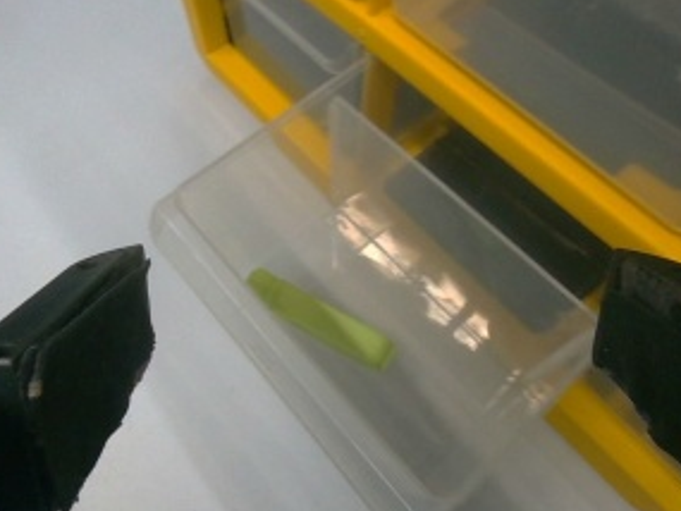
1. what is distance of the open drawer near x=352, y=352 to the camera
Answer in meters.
Roughly 0.211 m
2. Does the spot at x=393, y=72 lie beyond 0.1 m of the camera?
Yes
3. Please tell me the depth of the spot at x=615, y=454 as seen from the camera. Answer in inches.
Roughly 8.0 in
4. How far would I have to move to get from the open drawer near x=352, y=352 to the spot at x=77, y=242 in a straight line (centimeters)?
Roughly 16.0 cm
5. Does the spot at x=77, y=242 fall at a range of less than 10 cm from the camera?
No
